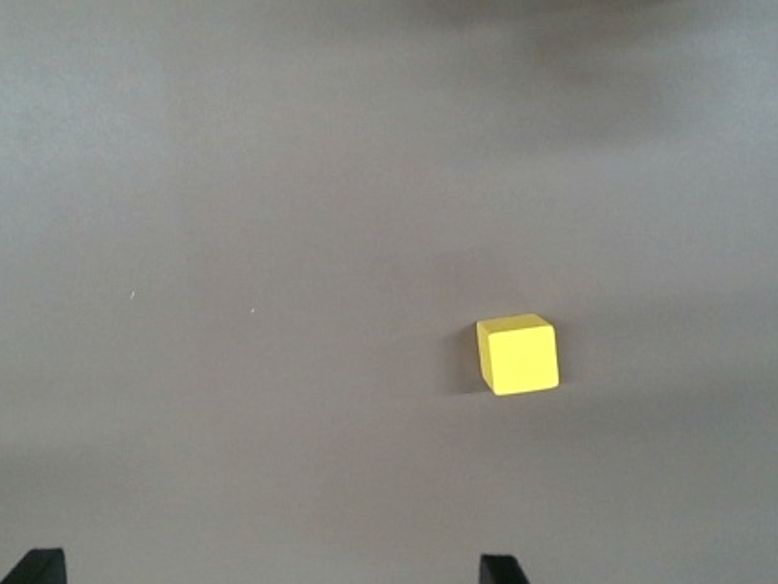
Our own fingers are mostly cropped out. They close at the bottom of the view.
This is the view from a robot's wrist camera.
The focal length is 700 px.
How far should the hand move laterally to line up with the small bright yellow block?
15.7 cm to the right
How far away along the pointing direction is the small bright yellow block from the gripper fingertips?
36.5 cm
